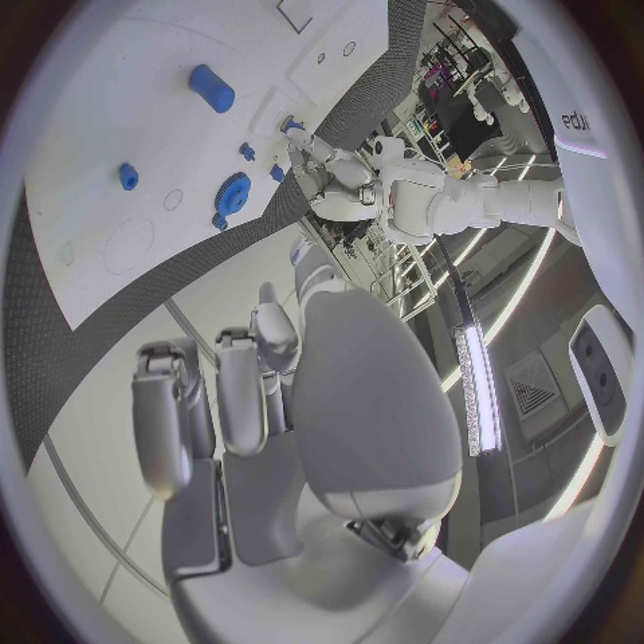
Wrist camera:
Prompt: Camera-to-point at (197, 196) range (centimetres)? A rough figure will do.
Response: 18cm

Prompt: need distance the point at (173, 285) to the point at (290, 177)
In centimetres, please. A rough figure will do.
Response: 32cm

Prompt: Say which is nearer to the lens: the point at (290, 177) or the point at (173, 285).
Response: the point at (173, 285)

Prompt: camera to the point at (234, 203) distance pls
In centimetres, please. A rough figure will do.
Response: 23cm

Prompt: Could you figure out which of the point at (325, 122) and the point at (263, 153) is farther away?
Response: the point at (325, 122)

